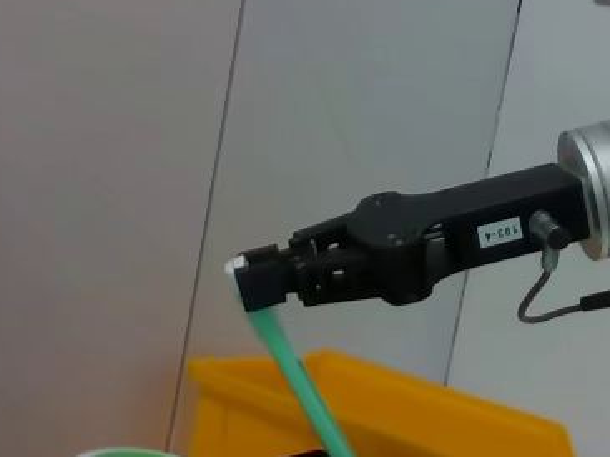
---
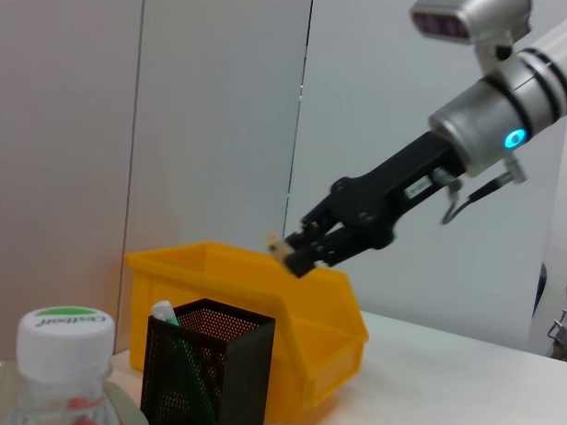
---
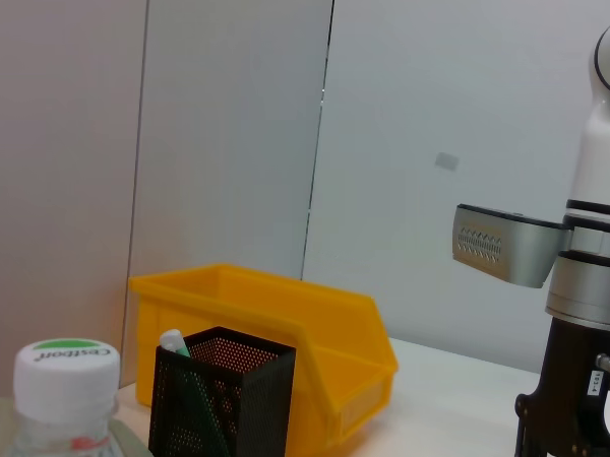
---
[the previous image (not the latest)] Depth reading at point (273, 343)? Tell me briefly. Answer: Measured from the camera, point (273, 343) is 48 cm away.
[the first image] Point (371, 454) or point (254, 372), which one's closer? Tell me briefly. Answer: Of point (254, 372) and point (371, 454), the lower depth value goes to point (371, 454).
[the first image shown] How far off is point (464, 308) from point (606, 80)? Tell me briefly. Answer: Between point (606, 80) and point (464, 308), the distance is 25 cm.
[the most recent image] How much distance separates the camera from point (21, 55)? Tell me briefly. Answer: The estimated depth of point (21, 55) from the camera is 45 cm.
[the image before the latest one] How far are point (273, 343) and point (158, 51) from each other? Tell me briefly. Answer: Straight-line distance, point (273, 343) to point (158, 51): 32 cm.
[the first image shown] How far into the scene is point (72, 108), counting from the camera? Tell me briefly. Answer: Point (72, 108) has a depth from the camera of 51 cm.
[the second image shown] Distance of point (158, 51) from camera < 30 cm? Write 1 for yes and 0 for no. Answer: 0
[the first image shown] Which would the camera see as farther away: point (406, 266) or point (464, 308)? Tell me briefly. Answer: Between point (406, 266) and point (464, 308), the one lying at greater depth is point (464, 308).
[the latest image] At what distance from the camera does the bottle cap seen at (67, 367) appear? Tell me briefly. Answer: The depth of the bottle cap seen at (67, 367) is 19 cm.
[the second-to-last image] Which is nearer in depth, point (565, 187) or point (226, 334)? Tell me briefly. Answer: Between point (226, 334) and point (565, 187), the nearer to the camera turns out to be point (226, 334).
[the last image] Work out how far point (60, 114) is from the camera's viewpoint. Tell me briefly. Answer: In camera coordinates, point (60, 114) has a depth of 49 cm.
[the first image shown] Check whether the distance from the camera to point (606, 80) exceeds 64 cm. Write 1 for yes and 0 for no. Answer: 1
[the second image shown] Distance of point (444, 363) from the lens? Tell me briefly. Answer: The depth of point (444, 363) is 70 cm.
